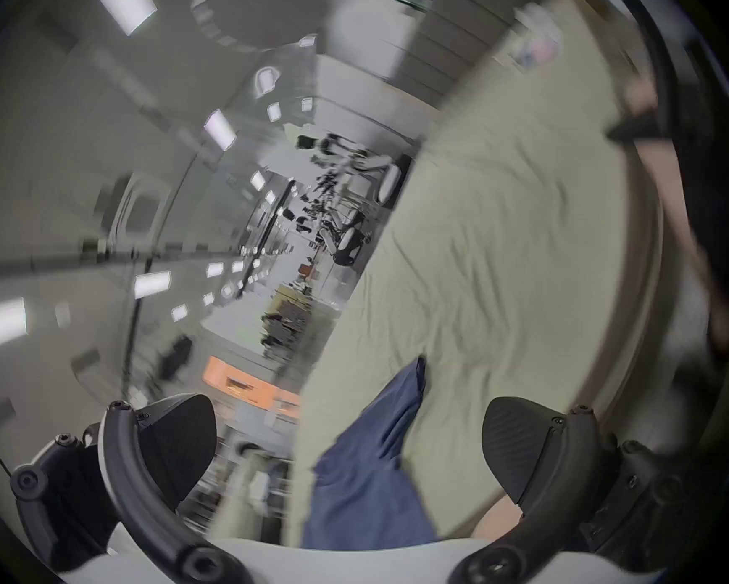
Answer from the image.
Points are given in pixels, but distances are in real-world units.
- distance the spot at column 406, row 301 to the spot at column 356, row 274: 301.3 cm
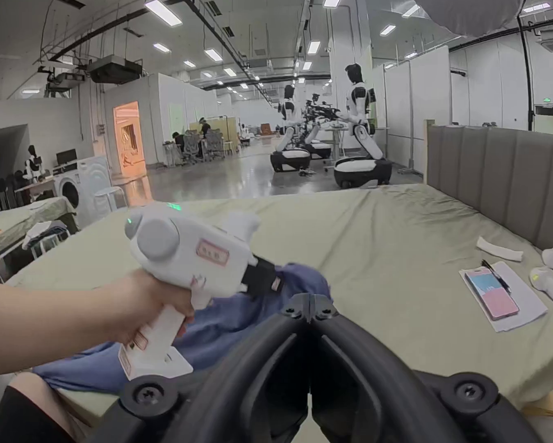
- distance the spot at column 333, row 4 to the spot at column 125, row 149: 796.3 cm
